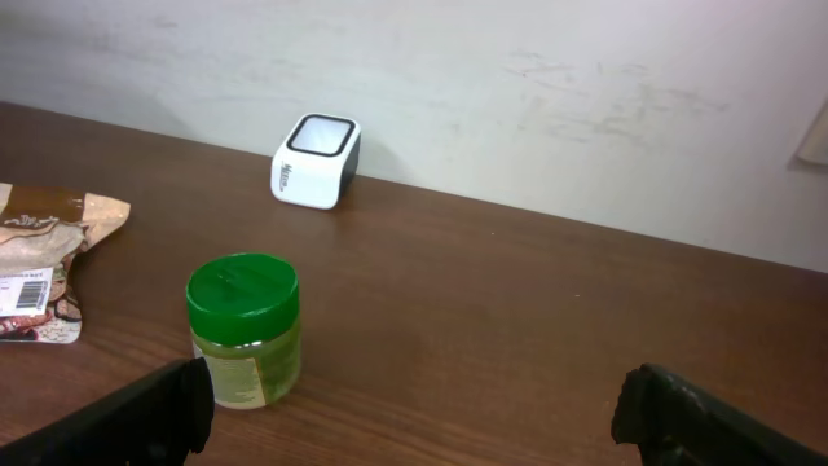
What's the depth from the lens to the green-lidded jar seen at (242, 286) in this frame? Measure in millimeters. approx. 257 mm
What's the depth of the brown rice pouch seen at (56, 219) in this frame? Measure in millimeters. approx. 414 mm
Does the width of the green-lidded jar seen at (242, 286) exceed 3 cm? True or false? true
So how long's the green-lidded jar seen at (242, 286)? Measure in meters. approx. 0.100 m
